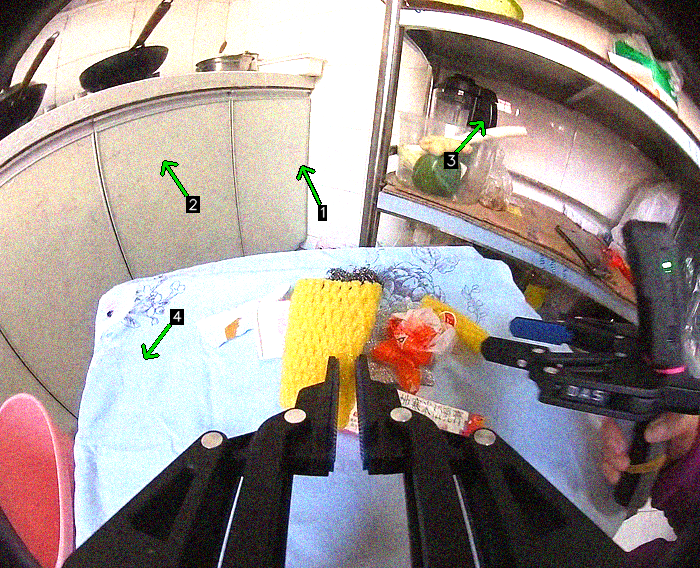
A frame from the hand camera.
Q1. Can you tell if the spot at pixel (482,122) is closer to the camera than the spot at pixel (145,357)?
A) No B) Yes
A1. A) No

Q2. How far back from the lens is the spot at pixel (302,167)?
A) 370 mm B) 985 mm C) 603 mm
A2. B) 985 mm

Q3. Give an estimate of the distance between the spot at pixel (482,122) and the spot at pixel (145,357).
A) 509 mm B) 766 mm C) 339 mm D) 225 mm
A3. B) 766 mm

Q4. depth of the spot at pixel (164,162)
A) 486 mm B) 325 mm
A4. A) 486 mm

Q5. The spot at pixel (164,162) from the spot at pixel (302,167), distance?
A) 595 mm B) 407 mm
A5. A) 595 mm

